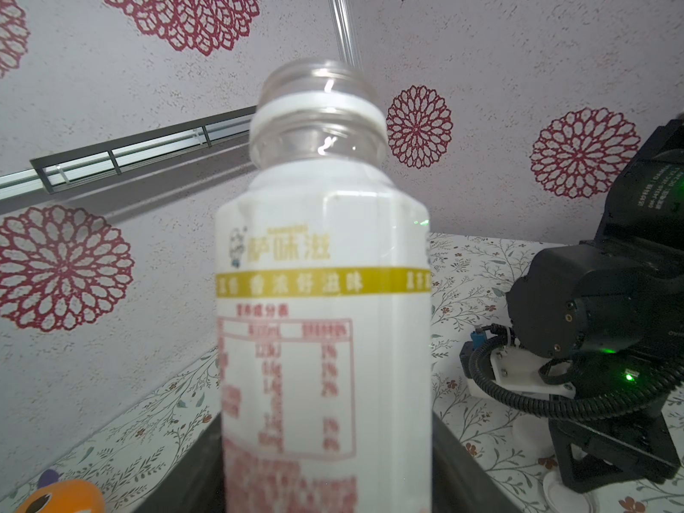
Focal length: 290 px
Pixel column 277, row 58 appears at a camera distance of 67.8 cm.
Pixel column 587, row 381 sits 22.6 cm from the camera.
From the camera's viewpoint, the closer of pixel column 617, row 101 and pixel column 48, row 89 is pixel column 48, row 89.
